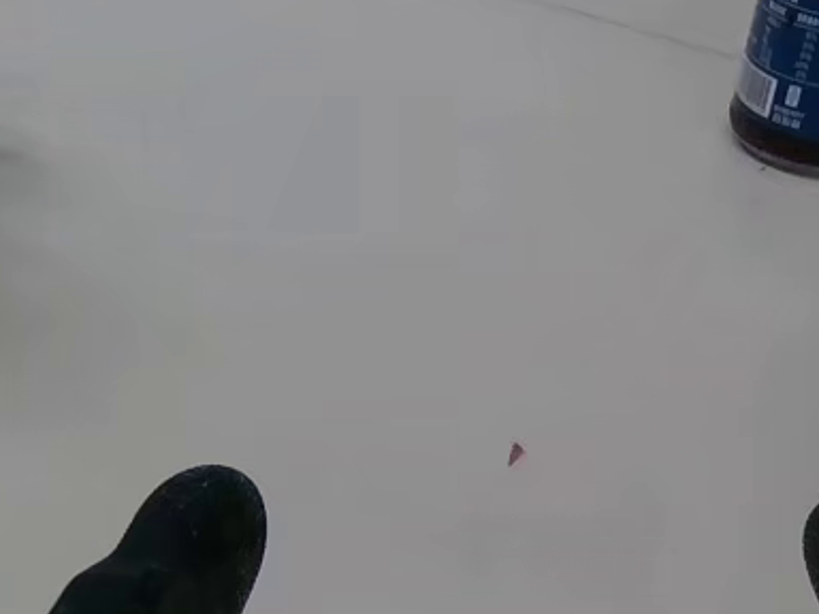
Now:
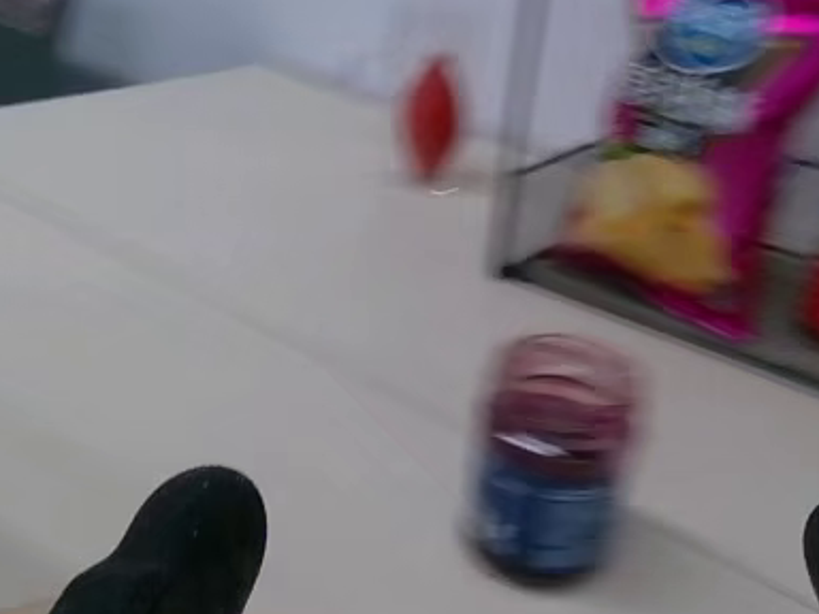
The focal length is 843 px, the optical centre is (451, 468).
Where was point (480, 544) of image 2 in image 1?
[764, 125]
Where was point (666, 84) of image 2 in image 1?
out of view
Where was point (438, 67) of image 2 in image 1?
out of view
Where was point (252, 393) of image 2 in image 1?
[457, 26]
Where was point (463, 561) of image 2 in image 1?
[737, 153]
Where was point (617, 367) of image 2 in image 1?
out of view
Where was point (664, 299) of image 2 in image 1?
out of view
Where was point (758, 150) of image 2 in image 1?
out of view
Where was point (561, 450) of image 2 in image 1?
out of view
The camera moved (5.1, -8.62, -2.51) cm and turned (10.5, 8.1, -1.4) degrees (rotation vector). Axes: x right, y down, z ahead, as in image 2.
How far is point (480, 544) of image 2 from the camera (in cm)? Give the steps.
In image 1: (764, 125)
Lens distortion: small
With the camera's turn undone = (764, 125) rotated by (-10.5, -8.1, 1.4) degrees = (627, 310)
Disparity in y = 310 - 544 = -234 px
Pixels from centre = 310 - 468 = -158 px
Depth = (focal length · move down - pixels from centre · move ahead) / disparity = (843 · (-8.62) - (-158) · (-2.51)) / (-234) = (-7266.66 - 396.58) / (-234) = -7663.24 / (-234) = 32.7 cm
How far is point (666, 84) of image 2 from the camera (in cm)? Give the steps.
In image 1: out of view, so can't triangulate
Depth ≈ 45.7 cm
